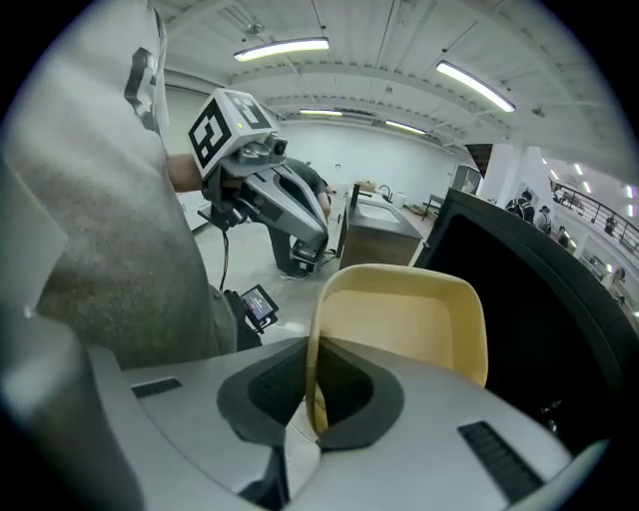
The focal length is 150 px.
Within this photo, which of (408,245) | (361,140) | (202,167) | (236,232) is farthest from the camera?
(361,140)

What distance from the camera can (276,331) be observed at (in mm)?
1052

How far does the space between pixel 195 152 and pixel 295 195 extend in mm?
130

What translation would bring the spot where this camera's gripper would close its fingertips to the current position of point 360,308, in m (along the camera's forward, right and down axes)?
(0.033, 0.049, -0.006)

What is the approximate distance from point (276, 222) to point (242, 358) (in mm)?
131

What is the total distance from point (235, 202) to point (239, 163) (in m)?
0.048

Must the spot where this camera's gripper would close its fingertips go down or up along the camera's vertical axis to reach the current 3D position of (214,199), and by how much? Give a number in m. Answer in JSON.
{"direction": "up", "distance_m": 0.122}

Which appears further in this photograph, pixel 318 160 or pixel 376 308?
pixel 318 160

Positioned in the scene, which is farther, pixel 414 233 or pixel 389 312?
pixel 414 233

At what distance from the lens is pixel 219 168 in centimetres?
12.1

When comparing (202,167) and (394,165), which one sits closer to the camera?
(202,167)

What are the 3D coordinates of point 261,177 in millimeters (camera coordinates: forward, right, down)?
(145, -60, -89)

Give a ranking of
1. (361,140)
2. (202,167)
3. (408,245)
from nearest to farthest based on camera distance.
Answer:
(202,167) < (408,245) < (361,140)

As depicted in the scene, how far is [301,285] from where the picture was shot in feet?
4.687

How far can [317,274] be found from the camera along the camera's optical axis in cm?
155.8

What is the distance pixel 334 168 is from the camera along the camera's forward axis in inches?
179.28

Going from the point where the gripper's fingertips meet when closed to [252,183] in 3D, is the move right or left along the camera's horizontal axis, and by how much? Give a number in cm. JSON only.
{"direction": "left", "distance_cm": 5.8}

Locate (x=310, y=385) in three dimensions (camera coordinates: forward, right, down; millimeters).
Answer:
(91, -5, 91)

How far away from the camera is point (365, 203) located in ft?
4.274

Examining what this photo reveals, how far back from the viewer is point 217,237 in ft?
6.645

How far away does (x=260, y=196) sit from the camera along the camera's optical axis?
0.465ft

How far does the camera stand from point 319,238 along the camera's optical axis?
0.553ft

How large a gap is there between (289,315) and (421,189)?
18.029 ft

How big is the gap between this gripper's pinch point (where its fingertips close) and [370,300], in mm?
70

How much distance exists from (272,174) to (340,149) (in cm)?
536.1

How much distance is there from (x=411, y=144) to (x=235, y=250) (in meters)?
5.585

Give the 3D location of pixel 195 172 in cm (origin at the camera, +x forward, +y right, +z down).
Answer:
(16.1, -17.2, -12.4)
